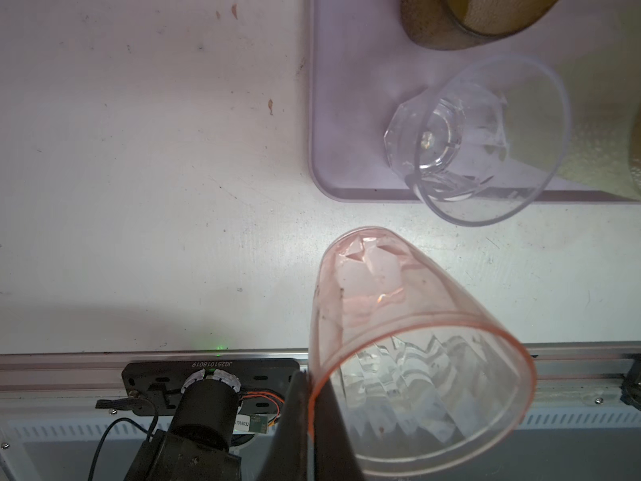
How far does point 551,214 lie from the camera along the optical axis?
0.270m

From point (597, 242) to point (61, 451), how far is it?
0.666m

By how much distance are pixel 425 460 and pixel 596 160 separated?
0.153 m

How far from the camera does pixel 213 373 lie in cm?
29.6

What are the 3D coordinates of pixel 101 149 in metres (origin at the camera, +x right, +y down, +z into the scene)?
(-0.185, -0.071, 0.216)

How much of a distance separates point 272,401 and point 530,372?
0.963 ft

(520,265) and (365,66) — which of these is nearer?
(365,66)

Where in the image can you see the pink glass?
(412, 354)

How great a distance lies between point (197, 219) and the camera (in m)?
0.244

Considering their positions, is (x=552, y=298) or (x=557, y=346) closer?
(x=552, y=298)

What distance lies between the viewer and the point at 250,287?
0.274 meters

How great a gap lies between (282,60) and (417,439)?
0.235 meters

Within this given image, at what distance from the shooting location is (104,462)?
34.6cm

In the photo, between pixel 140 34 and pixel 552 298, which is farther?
pixel 552 298

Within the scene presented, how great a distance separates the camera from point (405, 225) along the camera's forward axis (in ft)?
0.859

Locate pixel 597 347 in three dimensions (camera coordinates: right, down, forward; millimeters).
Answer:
(326, 119, 336)

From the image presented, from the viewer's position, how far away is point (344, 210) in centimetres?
25.2

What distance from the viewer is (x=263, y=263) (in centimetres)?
26.5
